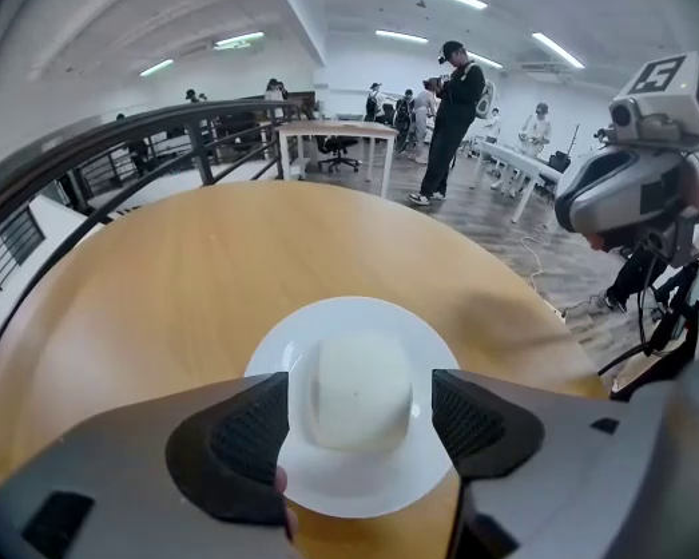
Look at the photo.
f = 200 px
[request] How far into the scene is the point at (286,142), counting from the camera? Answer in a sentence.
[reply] The point at (286,142) is at a depth of 146.8 cm.
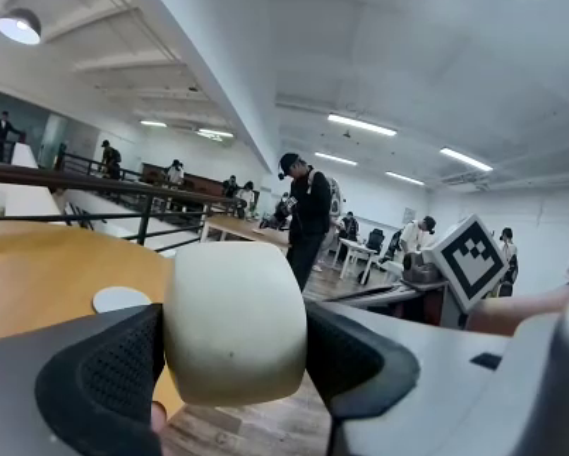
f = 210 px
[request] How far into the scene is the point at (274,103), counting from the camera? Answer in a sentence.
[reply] The point at (274,103) is at a depth of 453.2 cm.
